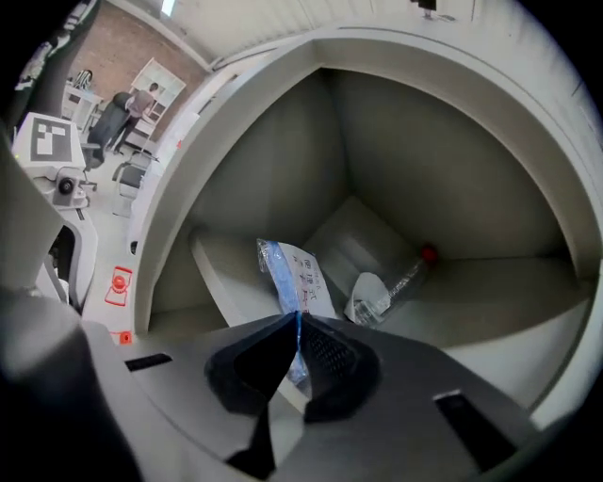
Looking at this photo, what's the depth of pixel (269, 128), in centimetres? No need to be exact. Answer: Measured from the camera, pixel (269, 128) is 13 centimetres away.
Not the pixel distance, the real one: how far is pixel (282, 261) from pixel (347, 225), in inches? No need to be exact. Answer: The estimated distance from pixel (347, 225) to pixel (282, 261) is 12 inches.
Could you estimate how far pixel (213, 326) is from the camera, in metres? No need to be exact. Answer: Seen from the camera, pixel (213, 326) lies at a depth of 0.25 metres.
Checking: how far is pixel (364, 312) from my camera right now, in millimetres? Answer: The estimated depth of pixel (364, 312) from the camera is 267 millimetres.
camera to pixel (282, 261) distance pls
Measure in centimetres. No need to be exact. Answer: In camera coordinates, pixel (282, 261) has a depth of 12 centimetres.
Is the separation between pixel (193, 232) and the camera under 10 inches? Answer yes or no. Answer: yes
